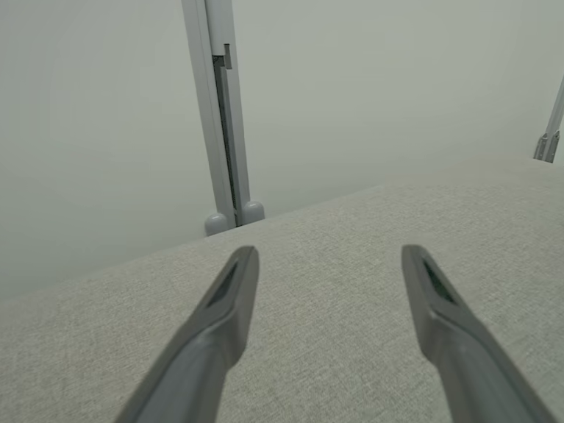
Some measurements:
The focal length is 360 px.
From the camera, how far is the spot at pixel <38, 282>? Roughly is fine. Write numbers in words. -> Five hundred fifty-eight millimetres
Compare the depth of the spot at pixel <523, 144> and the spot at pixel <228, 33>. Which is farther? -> The spot at pixel <523, 144>
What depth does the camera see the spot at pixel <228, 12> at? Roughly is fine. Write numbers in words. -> Five hundred thirty-eight millimetres
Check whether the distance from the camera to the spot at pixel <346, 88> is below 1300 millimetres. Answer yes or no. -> Yes
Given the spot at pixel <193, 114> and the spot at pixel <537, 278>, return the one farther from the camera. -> The spot at pixel <193, 114>
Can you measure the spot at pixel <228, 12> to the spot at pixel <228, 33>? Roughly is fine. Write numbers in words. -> Twenty-six millimetres
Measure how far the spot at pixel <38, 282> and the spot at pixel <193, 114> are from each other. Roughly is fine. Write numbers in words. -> Three hundred twenty-seven millimetres
